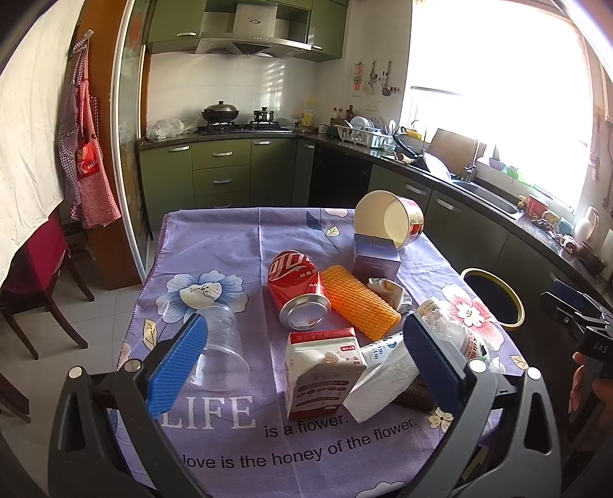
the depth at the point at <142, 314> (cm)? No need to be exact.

27

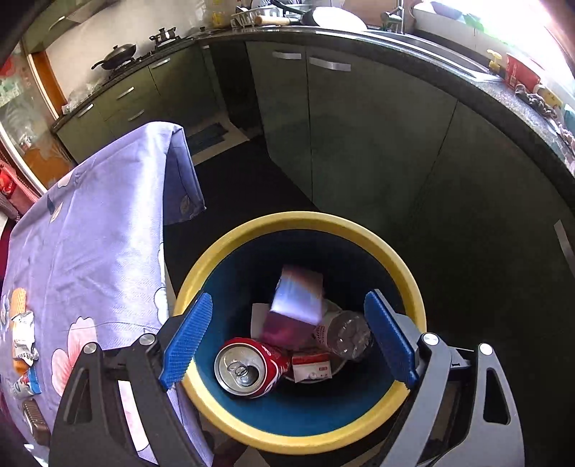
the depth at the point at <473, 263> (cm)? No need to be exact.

32

